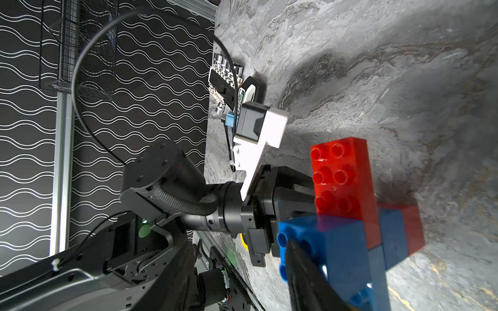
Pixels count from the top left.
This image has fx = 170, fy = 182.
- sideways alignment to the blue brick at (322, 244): Right: 4cm
